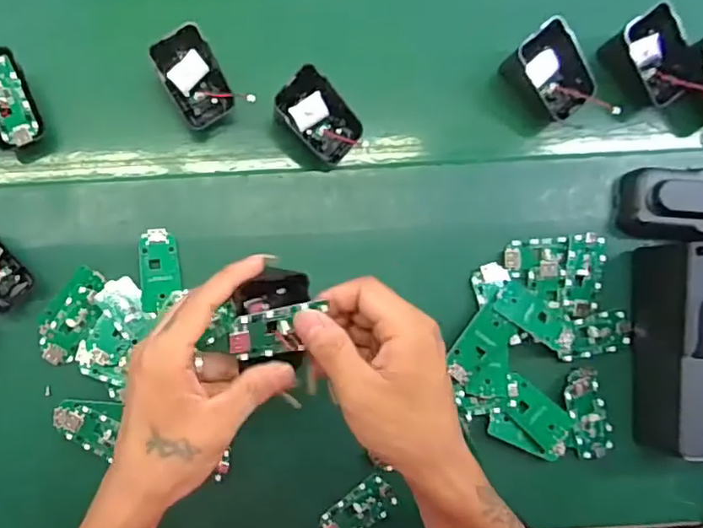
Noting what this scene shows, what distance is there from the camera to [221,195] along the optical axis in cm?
44.5

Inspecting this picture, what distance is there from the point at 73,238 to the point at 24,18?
0.209 metres

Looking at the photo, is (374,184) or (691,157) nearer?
(374,184)

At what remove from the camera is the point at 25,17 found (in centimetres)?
46.3

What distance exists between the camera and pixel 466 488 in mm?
331

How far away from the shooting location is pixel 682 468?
0.498 m

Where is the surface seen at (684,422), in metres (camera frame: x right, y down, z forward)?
(0.230, 0.117, 0.458)

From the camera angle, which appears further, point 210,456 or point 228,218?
point 228,218

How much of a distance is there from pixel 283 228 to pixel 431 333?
6.73 inches

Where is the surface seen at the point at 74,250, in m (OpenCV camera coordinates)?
(-0.212, -0.011, 0.405)

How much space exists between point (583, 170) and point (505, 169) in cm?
6.4

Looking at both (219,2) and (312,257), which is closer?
(312,257)

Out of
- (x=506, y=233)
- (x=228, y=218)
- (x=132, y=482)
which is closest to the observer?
(x=132, y=482)

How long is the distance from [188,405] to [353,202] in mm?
232

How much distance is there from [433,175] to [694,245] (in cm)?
18.4

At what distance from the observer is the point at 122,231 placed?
41.7 cm

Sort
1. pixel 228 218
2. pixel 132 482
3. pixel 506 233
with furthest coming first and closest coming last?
1. pixel 506 233
2. pixel 228 218
3. pixel 132 482

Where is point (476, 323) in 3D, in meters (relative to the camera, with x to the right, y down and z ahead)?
(0.091, 0.049, 0.470)

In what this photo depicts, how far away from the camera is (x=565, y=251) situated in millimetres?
495

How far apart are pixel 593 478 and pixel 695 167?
26.3cm

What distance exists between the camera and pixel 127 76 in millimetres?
484

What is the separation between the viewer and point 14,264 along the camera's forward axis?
39.3cm

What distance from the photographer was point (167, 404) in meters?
0.286
